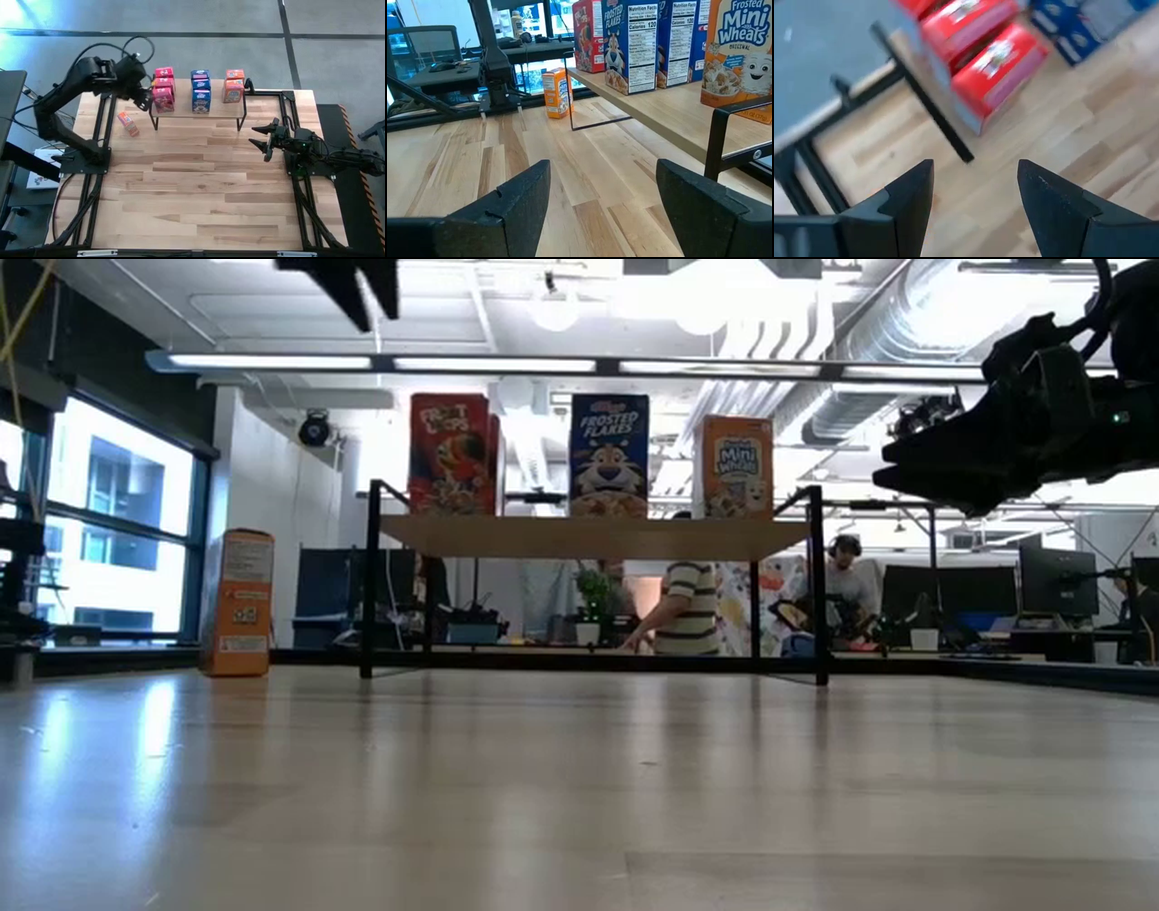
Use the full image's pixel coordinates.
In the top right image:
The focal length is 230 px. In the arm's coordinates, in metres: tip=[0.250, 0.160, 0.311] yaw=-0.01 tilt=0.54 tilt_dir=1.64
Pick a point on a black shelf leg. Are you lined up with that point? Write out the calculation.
Black shelf leg: at (921, 93)
Spot straight below the gripper: (973, 173)
Gap right in the picture ≈ -0.098 m
Gap up in the picture ≈ 0.155 m
Picture right, in the arm's axes = (cos(yaw), sin(yaw)) = (cos(-0.01), sin(-0.01)) = (1.000, -0.010)
Picture up, in the arm's axes = (-sin(yaw), cos(yaw)) = (0.010, 1.000)
Move = gap right × picture right + gap up × picture up = -0.098 × (1.000, -0.010) + 0.155 × (0.010, 1.000) = (-0.096, 0.156) m
Goal = tip + move = (0.250, 0.160) + (-0.096, 0.156) = (0.154, 0.316) m
Distance to move = √((-0.096)² + 0.156²) = 0.183 m
Lined up (within 0.02 m)? 0.183 ≥ 0.02, so no
